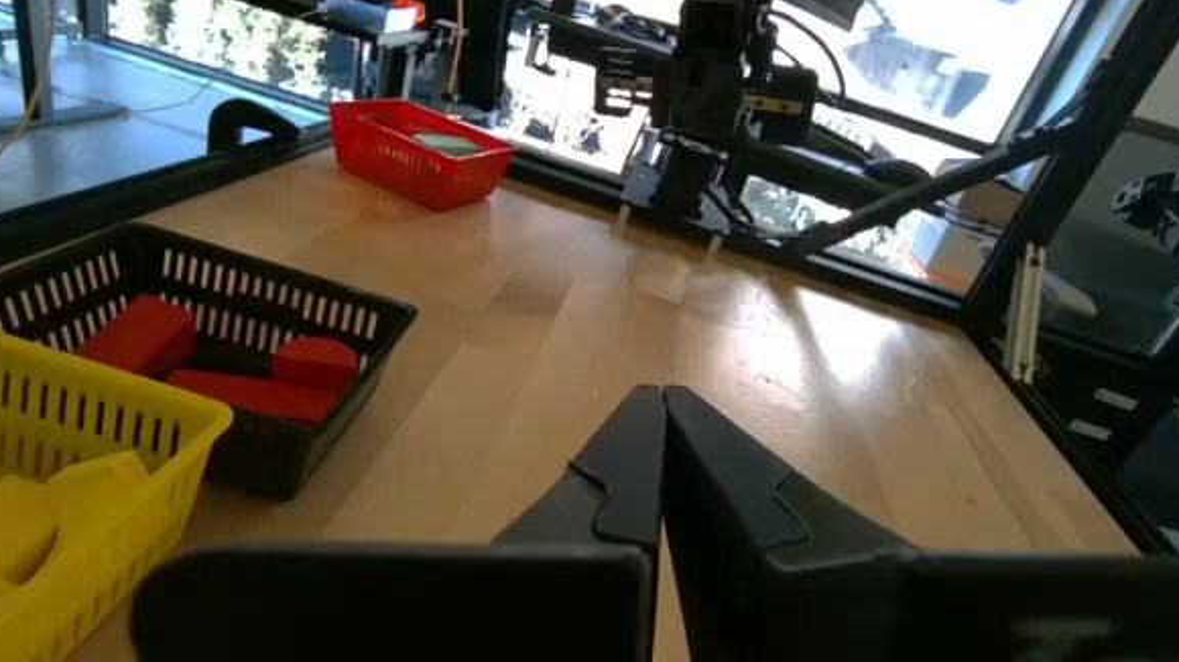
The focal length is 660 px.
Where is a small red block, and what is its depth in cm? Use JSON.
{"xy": [314, 360], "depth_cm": 31.9}
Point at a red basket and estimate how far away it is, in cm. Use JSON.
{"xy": [446, 181], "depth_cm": 60.0}
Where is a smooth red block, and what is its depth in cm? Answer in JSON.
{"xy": [143, 344], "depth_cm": 29.9}
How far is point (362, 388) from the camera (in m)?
0.30
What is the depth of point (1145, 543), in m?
0.44
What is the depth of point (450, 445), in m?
0.34
